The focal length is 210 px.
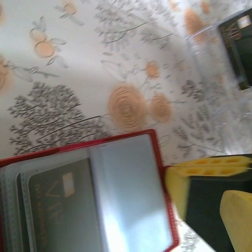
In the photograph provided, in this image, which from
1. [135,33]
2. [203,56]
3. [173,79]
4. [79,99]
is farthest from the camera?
[203,56]

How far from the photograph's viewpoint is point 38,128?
124mm

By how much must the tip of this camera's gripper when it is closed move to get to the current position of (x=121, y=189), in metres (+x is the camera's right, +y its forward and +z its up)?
(-0.001, 0.052, -0.011)

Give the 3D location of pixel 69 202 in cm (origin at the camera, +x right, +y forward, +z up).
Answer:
(-3.2, 11.4, -4.4)

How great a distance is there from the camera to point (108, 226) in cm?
13.3

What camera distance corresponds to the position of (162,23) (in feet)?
0.740

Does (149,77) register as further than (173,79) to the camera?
No

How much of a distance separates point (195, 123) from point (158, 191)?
102 mm

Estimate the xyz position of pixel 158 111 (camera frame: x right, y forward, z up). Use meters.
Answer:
(0.031, 0.197, 0.014)

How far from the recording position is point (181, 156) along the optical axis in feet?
0.684

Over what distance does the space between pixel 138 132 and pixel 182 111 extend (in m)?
0.073

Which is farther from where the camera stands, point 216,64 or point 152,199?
point 216,64

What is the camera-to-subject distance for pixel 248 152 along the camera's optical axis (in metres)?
0.312

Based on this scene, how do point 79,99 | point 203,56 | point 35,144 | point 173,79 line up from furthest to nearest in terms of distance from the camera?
point 203,56, point 173,79, point 79,99, point 35,144

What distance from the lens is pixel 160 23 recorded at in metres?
0.222

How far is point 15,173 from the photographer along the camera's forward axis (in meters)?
0.096

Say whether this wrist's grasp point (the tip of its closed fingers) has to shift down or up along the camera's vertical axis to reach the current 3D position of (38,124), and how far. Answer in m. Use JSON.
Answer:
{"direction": "up", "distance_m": 0.035}

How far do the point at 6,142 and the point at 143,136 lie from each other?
10.3cm

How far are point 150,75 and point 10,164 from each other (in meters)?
0.143

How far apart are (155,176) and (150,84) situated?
0.085 meters

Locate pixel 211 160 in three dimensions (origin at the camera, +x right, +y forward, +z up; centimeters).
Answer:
(6.9, 16.7, -2.8)

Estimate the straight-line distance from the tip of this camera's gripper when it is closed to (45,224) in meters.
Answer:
0.042

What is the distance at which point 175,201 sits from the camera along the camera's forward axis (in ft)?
0.510

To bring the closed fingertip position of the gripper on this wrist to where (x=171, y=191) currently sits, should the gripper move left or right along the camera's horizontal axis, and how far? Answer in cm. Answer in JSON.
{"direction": "right", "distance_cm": 3.8}

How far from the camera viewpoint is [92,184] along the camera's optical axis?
131 mm

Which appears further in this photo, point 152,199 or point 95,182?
point 152,199

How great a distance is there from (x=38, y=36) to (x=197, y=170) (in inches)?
5.76
